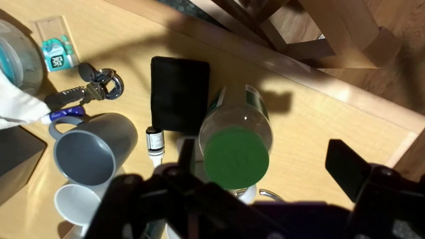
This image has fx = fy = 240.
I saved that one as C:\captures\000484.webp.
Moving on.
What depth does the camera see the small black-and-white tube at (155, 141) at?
38.1 centimetres

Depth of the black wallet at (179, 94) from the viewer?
34.9 centimetres

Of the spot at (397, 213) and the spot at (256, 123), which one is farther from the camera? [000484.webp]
The spot at (256, 123)

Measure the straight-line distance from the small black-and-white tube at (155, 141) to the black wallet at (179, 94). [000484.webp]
8.7 centimetres

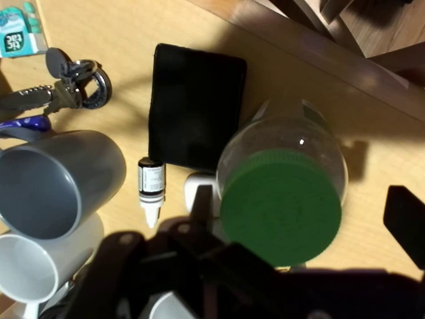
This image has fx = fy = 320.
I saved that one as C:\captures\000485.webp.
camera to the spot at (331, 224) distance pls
15.2 centimetres

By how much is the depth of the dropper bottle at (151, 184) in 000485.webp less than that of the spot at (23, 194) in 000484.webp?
15.1 centimetres

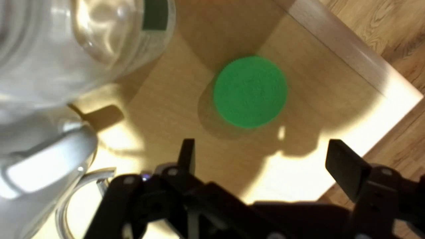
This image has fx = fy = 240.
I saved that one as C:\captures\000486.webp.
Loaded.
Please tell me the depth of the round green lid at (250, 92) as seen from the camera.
19.8 centimetres

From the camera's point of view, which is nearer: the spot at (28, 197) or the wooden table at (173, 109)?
The spot at (28, 197)

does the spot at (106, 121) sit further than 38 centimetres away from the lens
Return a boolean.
False

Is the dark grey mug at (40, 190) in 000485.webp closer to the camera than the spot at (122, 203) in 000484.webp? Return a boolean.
False

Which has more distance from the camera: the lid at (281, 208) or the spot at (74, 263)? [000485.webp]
The spot at (74, 263)

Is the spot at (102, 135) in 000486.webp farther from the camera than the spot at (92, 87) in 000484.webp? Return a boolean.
False

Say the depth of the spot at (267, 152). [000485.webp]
15.8 centimetres

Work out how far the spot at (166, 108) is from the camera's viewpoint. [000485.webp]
30.1 centimetres

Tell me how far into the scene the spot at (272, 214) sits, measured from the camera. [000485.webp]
15.6 centimetres

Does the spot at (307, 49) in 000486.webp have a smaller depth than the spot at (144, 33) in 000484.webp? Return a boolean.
True

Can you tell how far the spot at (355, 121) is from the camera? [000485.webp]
29.0 centimetres

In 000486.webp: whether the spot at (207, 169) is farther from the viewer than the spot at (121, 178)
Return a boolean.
True

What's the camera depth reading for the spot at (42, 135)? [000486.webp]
15.2 centimetres

